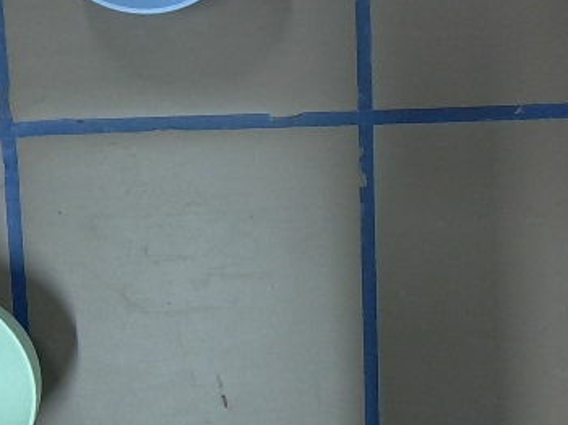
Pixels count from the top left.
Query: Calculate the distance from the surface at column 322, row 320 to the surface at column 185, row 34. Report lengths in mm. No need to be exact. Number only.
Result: 214
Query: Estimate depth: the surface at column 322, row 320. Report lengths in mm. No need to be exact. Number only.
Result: 520
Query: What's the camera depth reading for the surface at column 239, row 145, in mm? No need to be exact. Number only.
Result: 506
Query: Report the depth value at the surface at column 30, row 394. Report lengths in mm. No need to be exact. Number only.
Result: 504
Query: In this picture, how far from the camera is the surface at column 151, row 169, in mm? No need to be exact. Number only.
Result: 510
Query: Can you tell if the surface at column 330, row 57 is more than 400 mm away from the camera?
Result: yes
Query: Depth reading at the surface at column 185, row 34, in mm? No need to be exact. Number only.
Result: 498
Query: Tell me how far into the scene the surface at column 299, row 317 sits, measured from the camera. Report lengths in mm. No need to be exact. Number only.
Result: 520
